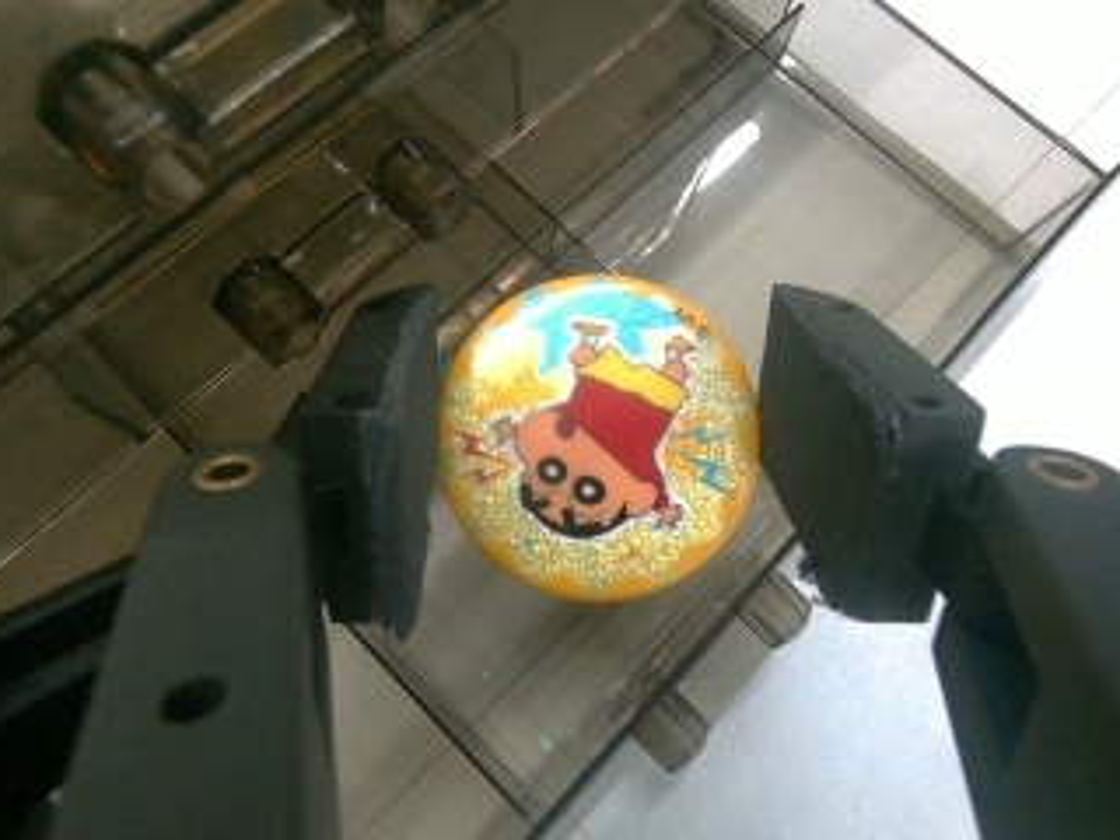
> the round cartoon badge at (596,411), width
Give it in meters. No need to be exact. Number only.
0.04
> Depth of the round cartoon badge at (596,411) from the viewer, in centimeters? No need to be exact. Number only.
9
